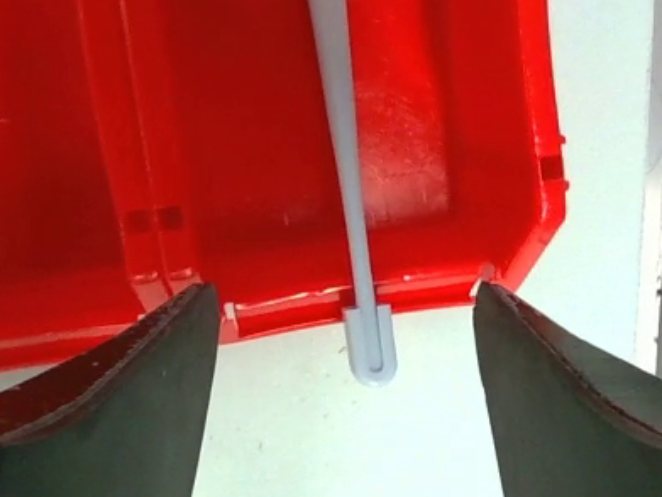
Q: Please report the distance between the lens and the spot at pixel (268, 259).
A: 9.9 inches
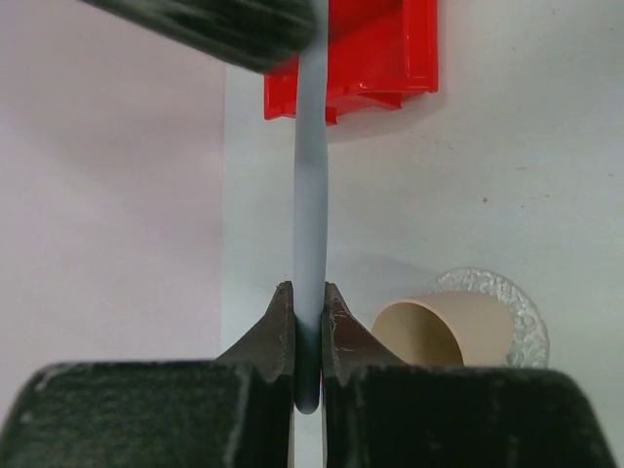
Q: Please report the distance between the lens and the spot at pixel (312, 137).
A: 3.5 inches
